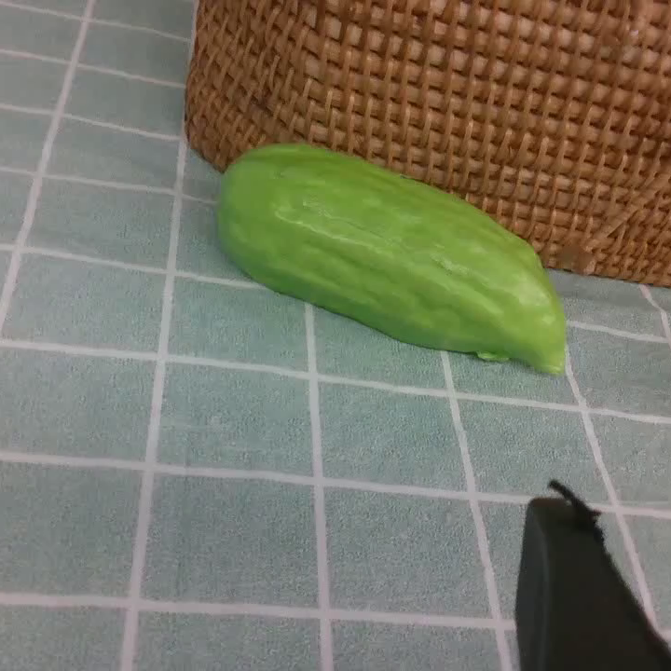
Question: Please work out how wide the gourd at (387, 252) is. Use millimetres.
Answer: 53 millimetres

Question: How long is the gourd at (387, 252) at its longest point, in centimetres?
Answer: 12.7 centimetres

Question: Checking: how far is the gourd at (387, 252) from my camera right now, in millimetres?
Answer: 275 millimetres

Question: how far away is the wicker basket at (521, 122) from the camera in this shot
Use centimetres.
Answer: 27.9 centimetres

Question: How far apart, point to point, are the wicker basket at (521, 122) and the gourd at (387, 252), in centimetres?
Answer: 6.2 centimetres

